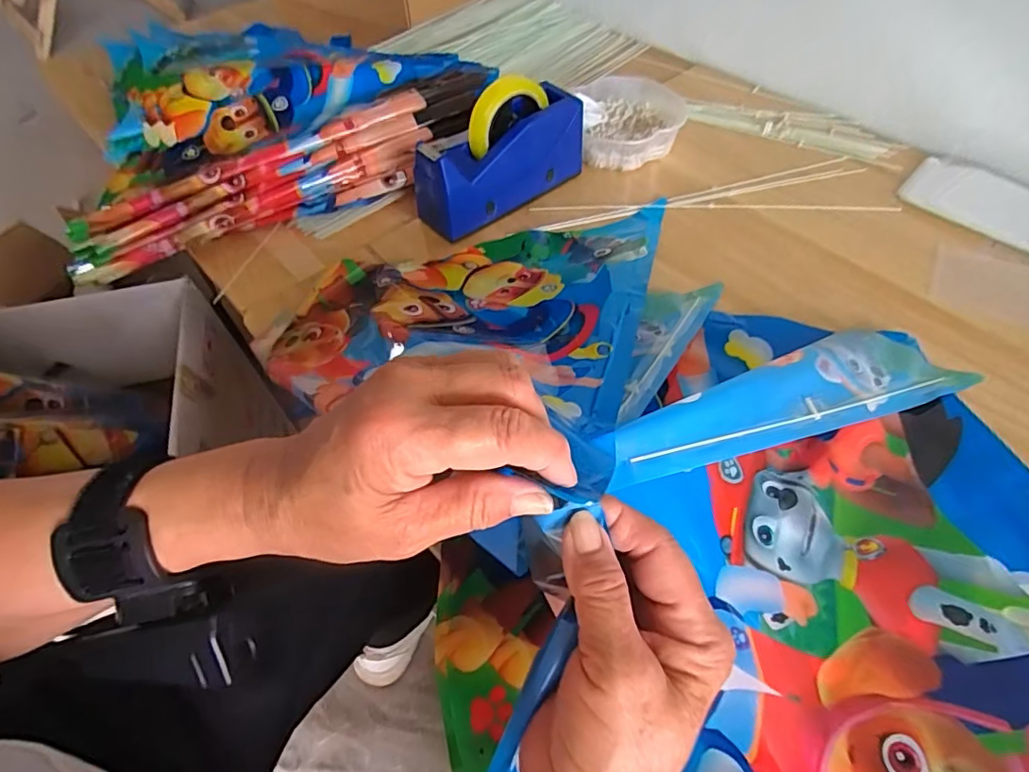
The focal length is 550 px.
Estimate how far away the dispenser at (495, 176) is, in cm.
60.6
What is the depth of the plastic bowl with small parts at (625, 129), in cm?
71.1
